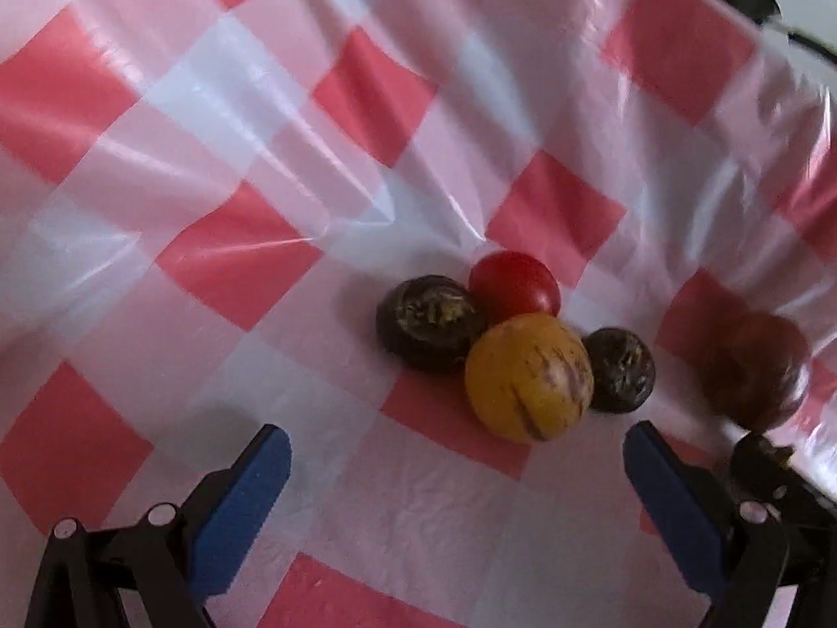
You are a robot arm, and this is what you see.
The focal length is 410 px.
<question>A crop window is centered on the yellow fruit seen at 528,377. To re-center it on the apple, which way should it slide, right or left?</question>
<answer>right</answer>
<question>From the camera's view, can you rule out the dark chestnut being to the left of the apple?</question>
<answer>no</answer>
